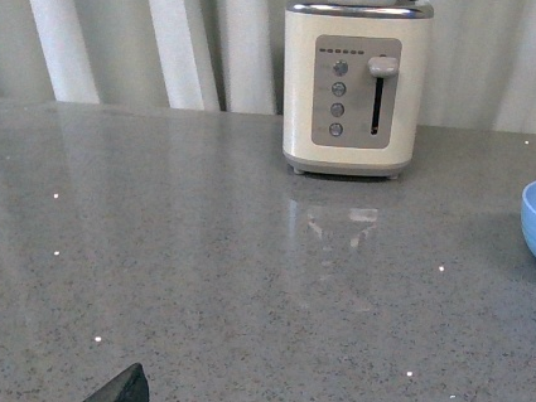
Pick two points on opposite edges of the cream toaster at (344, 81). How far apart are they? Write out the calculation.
Physical span ≈ 14.6 cm
Opposite edges: (284, 79), (421, 84)
Span in pixels = sqrt((421 - 284)^2 + (84 - 79)^2) = 137 px
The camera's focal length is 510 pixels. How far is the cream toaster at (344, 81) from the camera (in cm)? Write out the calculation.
Depth = focal length * physical span / span in pixels = 510 * 14.6 / 137 = 54.4 cm
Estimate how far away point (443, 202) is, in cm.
55.5
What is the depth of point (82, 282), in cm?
39.9
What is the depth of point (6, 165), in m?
0.62
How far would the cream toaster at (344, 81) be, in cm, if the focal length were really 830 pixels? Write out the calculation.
Depth = focal length * physical span / span in pixels = 830 * 14.6 / 137 = 88.5 cm
